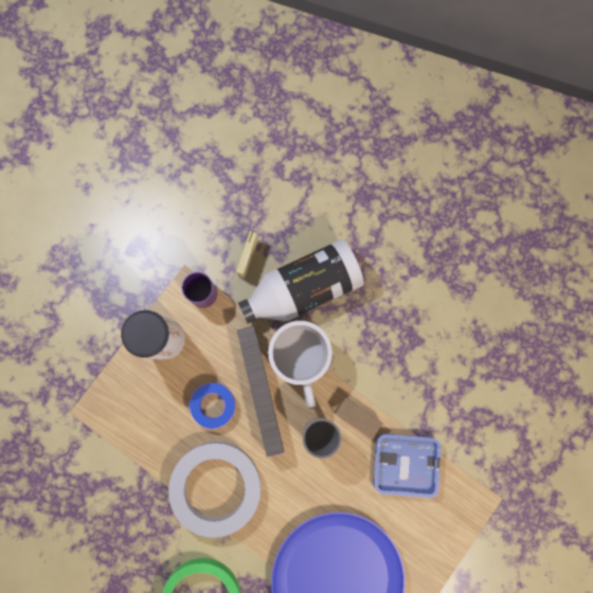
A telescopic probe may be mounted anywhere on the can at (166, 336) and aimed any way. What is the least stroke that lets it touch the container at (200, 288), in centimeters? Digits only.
3.1
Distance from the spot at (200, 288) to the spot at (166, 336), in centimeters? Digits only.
14.8
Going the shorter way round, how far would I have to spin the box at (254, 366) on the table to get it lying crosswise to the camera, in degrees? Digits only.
76
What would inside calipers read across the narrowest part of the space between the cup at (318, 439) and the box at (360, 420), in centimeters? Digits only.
1.3
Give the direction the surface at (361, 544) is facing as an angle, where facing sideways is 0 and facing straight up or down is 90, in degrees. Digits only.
90
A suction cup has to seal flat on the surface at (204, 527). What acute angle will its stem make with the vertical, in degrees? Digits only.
0
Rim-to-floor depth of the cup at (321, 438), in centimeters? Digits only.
6.6
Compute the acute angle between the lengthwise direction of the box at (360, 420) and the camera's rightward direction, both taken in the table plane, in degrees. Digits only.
34
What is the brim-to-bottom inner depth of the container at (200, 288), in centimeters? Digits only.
6.4
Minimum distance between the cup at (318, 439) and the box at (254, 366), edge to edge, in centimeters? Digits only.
2.6
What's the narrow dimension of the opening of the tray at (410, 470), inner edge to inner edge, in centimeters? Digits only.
6.5
